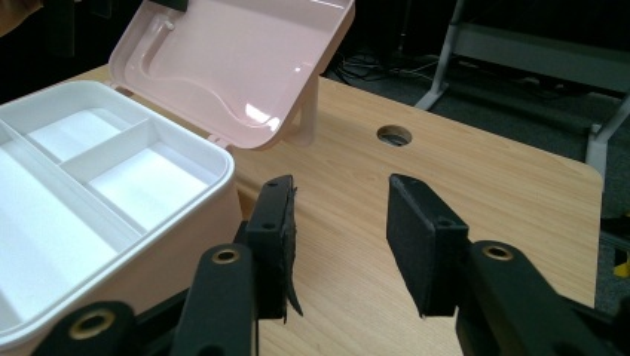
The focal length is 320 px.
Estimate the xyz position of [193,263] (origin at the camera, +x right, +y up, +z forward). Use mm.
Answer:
(-83, -59, 223)

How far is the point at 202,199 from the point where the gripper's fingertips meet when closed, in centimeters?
11.6

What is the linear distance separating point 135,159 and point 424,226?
25.1 cm

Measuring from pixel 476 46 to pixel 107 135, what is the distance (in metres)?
1.67

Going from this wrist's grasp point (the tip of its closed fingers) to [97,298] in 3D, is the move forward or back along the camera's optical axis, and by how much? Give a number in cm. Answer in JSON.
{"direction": "forward", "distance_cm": 5.1}

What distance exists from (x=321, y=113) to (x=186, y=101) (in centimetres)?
23.6

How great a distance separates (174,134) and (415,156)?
298mm

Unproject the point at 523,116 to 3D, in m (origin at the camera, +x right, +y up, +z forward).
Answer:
(1.073, 0.315, 1.644)

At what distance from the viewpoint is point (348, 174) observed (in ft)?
1.32

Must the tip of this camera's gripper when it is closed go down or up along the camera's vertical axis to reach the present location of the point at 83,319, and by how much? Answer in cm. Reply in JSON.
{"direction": "down", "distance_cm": 1.7}

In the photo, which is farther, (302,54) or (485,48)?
(485,48)

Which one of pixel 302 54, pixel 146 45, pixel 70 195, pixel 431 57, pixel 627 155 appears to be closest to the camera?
pixel 70 195

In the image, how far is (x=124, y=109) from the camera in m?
0.29

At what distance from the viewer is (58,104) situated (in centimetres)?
29.3

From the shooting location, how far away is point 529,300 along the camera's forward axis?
5.4 cm

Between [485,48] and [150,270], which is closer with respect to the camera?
[150,270]

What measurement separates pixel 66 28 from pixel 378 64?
1.89 m

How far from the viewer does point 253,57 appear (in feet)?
0.96

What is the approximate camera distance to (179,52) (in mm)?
324

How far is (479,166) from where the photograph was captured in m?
0.41

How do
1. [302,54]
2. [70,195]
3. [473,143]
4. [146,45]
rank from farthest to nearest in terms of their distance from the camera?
[473,143] → [146,45] → [302,54] → [70,195]

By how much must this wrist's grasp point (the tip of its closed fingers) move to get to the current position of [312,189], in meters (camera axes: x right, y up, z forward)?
(-0.011, -0.007, 0.271)

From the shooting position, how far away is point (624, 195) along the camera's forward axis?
4.122 ft

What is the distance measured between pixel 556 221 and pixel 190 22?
44.1 centimetres

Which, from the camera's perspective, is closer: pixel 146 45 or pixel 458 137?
pixel 146 45

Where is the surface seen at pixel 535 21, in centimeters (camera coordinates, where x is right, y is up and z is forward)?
(112.6, 79.8, 163.2)

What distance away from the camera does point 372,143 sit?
1.465 ft
